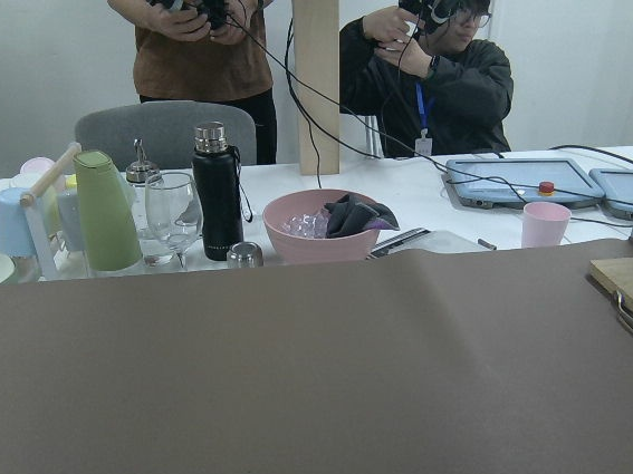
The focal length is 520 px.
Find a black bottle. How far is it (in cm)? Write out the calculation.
Position in the image: (214, 162)
Edges: (213, 122), (220, 260)
Size in the image = √((220 − 213)² + (260 − 122)²) = 138 px
True size ≈ 22.8 cm
Distance from the camera = focal length × true size ÷ size in the image = 520 × 22.8 ÷ 138 = 85.9 cm
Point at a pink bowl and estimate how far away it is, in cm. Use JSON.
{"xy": [297, 250], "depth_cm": 77.2}
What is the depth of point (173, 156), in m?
1.358
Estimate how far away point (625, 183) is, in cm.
112.2
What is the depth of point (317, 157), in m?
1.239
